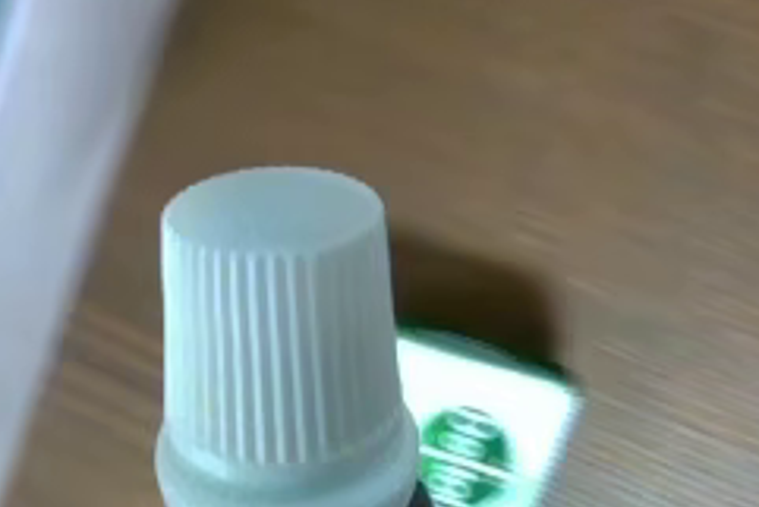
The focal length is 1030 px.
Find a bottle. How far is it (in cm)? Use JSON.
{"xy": [288, 439], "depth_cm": 7.3}
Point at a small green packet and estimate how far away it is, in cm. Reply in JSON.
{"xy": [492, 404], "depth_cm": 25.1}
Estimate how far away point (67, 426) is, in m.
0.31
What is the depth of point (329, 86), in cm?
27.8
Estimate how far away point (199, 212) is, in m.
0.08
